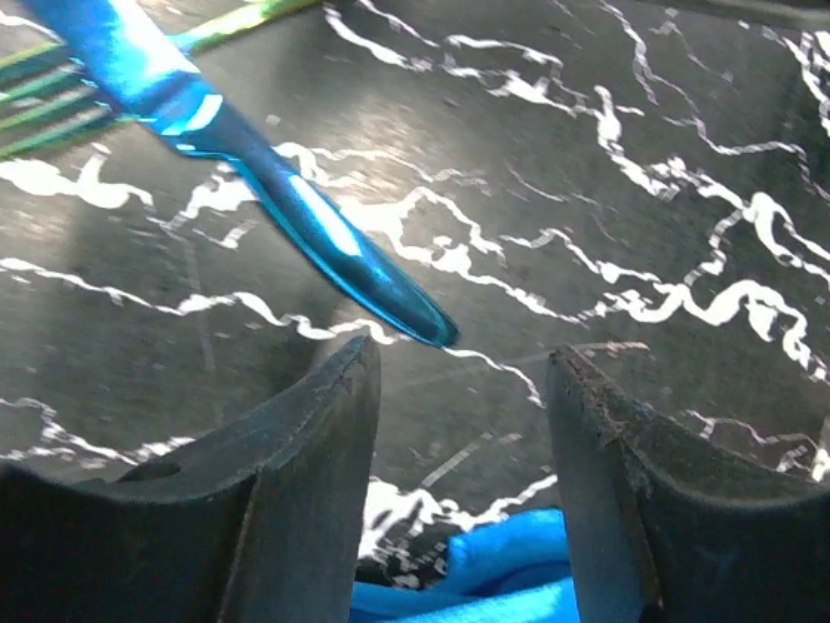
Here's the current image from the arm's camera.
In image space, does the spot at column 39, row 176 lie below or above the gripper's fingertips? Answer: above
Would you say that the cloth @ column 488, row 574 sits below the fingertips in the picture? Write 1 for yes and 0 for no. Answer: 1
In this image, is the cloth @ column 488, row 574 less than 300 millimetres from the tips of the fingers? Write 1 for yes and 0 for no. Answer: 1
